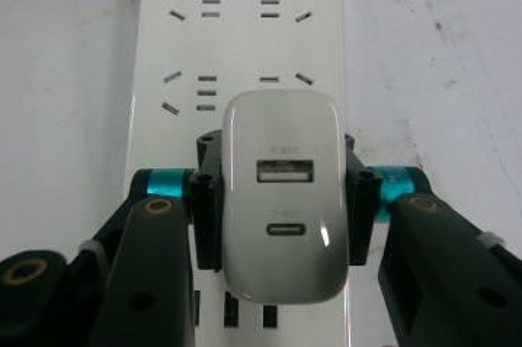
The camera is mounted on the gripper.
Query: Relative to where the power strip is, is the white USB charger closer to the lens or farther from it? Answer in JSON.
Result: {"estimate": "closer"}
Query: I'm curious, is the white USB charger narrower than 3 in? Answer in JSON.
Result: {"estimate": true}
Query: In the camera image, is the power strip up or down from the white USB charger? Answer in JSON.
Result: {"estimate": "up"}
